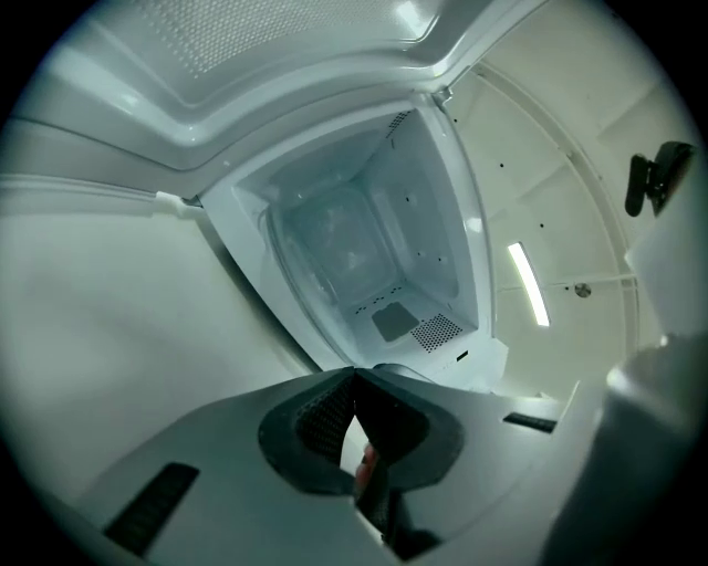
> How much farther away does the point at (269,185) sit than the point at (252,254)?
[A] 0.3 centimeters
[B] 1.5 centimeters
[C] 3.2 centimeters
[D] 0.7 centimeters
[C] 3.2 centimeters
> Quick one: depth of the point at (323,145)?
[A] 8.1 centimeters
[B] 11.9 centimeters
[B] 11.9 centimeters
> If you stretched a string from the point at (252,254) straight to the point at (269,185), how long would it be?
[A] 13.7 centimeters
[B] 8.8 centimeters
[B] 8.8 centimeters
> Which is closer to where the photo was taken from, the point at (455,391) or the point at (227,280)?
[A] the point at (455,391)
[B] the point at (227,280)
[A] the point at (455,391)
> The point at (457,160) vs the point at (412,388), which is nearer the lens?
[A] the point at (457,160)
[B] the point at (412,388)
[B] the point at (412,388)
